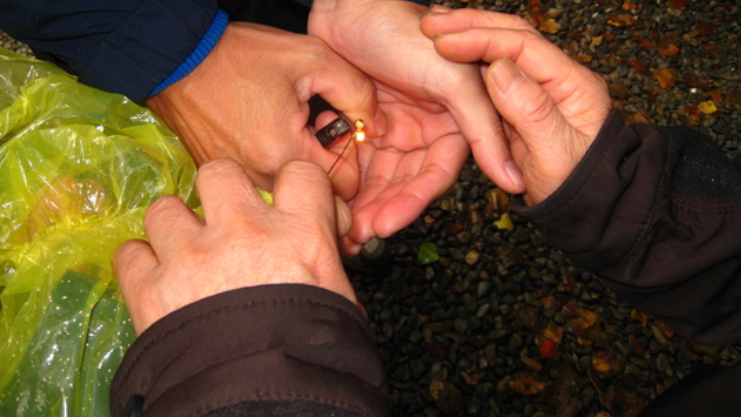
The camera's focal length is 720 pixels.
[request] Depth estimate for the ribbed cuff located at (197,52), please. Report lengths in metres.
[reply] Approx. 0.352 meters.
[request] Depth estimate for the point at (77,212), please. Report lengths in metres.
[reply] Approx. 0.316 meters.
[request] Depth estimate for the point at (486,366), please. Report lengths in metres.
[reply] Approx. 0.523 meters.
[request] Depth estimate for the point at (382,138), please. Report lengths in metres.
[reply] Approx. 0.419 meters.
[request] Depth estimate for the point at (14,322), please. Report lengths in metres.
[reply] Approx. 0.283 meters.
